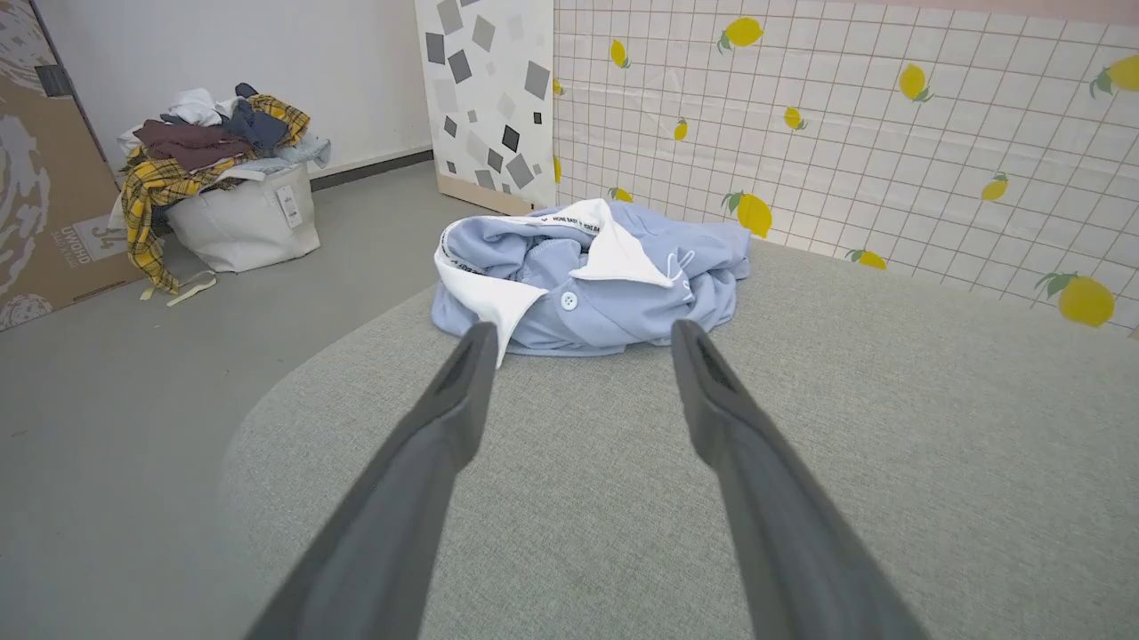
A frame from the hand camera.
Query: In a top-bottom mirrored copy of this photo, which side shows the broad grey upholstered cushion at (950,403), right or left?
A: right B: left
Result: A
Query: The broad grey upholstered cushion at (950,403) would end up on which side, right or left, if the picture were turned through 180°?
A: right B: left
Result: B
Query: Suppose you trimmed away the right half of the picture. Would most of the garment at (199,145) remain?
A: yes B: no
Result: A
